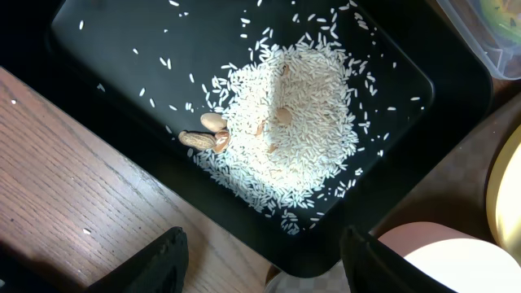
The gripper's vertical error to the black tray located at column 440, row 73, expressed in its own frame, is 4 centimetres up.
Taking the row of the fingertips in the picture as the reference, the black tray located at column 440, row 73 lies above it.
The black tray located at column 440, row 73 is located 18 centimetres from the end effector's fingertips.
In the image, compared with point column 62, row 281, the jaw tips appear higher.
